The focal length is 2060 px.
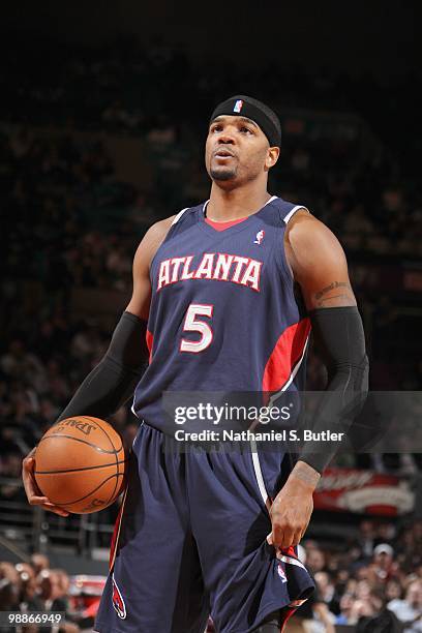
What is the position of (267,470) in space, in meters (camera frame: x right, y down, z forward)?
(0.16, 0.44, 5.83)

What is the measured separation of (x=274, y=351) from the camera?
595 centimetres

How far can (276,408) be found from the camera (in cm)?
591

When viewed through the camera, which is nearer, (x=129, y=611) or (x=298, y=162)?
(x=129, y=611)

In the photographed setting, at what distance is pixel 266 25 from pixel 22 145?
7042 mm

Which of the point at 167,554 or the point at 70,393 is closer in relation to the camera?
the point at 167,554

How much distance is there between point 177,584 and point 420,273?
70.5 feet

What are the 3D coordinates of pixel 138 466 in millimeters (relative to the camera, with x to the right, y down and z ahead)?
(-215, 444, 6066)

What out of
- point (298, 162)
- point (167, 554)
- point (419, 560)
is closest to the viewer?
point (167, 554)

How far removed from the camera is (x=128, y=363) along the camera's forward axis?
6680mm

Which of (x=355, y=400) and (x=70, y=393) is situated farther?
(x=70, y=393)

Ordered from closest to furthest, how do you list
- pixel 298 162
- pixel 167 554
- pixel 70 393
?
pixel 167 554 < pixel 70 393 < pixel 298 162

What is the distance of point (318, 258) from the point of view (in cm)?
593

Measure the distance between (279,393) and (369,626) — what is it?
7.06 meters

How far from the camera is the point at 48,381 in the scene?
22641 mm

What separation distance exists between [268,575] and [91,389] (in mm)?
1248

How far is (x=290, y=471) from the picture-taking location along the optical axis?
5.99 m

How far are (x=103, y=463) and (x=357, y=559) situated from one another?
523 inches

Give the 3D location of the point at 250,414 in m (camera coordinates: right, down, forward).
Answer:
(0.11, 0.28, 5.89)

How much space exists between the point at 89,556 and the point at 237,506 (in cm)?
1302

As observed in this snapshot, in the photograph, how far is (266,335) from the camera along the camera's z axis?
5957 mm

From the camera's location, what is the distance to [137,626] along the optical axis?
5766 mm

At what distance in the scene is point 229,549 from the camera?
5.62 m
